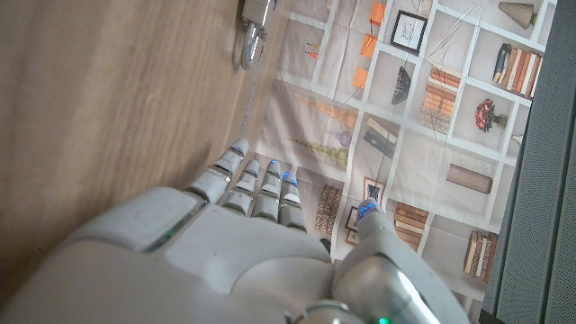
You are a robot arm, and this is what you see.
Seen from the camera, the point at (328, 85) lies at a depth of 60 cm.
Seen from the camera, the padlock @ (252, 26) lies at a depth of 19 cm.
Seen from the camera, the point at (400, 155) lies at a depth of 62 cm.
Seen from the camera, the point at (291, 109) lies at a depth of 59 cm.
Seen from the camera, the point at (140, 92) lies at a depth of 9 cm.
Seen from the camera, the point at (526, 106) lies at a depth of 66 cm.
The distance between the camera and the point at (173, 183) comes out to 14 cm.
